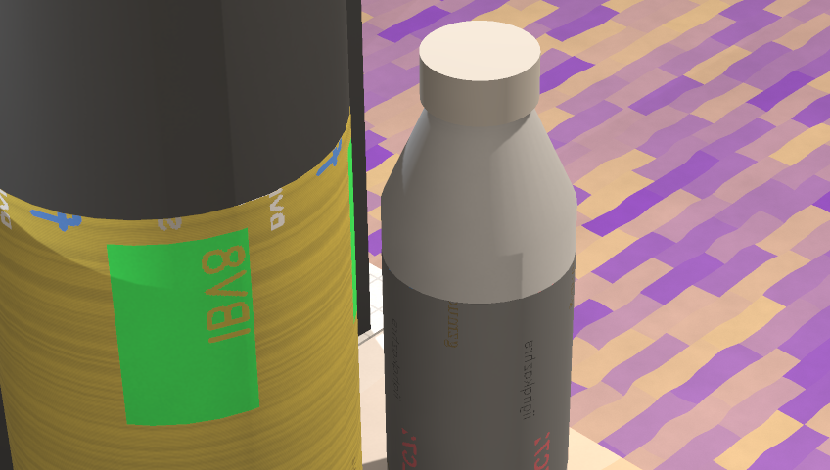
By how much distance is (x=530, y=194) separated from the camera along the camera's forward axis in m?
0.53

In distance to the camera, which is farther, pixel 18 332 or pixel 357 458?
pixel 357 458

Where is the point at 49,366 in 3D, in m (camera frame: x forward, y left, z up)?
(0.481, 0.082, -0.030)

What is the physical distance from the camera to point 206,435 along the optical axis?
19.08 inches

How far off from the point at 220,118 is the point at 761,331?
128.0 cm

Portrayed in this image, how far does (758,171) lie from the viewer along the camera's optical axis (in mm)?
1867

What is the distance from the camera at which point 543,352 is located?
21.84 inches

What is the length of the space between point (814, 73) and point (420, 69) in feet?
5.02

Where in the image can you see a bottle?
(478, 264)

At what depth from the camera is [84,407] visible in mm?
483

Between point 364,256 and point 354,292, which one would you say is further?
point 364,256

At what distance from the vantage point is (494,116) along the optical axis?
0.52 m

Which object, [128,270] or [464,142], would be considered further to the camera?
[464,142]

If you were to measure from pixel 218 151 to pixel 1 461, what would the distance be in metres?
0.17

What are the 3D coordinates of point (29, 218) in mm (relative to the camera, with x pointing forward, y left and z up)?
(458, 83, 3)

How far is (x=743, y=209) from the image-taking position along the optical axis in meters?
1.82

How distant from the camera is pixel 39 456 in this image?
503 mm
